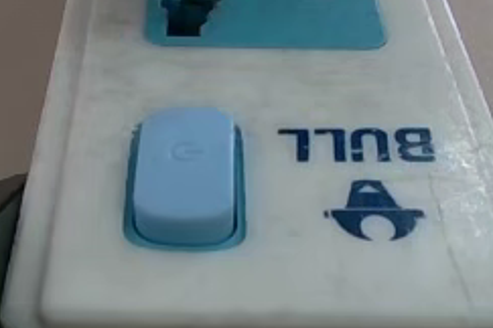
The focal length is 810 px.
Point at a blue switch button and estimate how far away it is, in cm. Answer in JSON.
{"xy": [187, 148], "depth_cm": 9.1}
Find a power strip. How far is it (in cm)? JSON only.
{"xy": [321, 270], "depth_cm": 7.9}
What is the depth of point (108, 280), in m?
0.081
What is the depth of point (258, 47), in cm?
10.9
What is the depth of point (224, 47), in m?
0.109
